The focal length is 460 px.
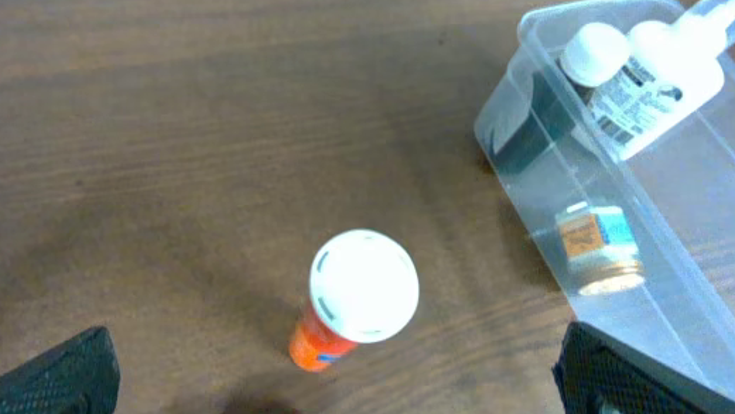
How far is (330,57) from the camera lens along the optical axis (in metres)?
0.36

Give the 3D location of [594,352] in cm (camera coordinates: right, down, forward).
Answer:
(4.1, 2.6, 8.6)

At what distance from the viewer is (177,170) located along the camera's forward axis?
0.952ft

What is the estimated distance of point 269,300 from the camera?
0.27 meters

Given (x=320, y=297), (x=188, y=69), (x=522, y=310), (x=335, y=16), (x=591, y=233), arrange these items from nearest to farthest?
(x=320, y=297) → (x=591, y=233) → (x=522, y=310) → (x=188, y=69) → (x=335, y=16)

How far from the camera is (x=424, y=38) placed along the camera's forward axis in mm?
389

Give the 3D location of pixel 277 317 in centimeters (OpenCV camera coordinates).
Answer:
(-5.2, 6.4, 26.6)

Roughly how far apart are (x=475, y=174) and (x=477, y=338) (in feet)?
0.38

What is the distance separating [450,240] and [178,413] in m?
0.19

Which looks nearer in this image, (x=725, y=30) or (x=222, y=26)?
(x=725, y=30)

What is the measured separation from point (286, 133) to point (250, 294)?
116 millimetres

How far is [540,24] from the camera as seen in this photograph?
10.79 inches

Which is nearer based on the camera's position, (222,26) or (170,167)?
(170,167)

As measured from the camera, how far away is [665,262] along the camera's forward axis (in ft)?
0.73

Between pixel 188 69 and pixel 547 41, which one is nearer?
pixel 547 41

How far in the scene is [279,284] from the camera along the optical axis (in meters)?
0.27

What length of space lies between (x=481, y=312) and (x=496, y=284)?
23 millimetres

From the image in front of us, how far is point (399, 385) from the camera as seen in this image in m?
0.27

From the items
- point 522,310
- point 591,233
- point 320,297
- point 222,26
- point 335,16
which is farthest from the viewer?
point 335,16

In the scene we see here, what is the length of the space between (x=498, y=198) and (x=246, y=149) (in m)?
0.18

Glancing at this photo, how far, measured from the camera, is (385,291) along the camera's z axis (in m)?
0.14

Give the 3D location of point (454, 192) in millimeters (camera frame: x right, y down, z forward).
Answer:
(61, -10, 328)
